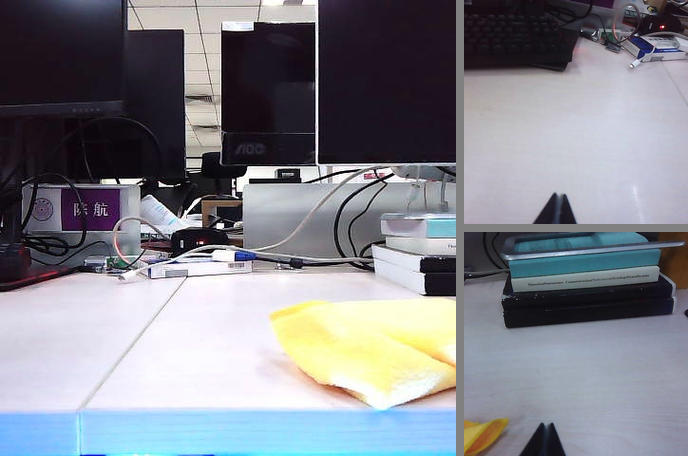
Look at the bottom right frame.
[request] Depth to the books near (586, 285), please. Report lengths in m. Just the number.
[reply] 0.364
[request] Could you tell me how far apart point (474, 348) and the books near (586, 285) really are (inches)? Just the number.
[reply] 8.2
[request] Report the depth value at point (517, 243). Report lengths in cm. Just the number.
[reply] 41.1
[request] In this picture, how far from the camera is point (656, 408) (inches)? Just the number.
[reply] 9.1
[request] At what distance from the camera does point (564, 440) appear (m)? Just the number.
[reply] 0.202
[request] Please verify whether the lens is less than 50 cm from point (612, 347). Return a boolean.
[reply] True
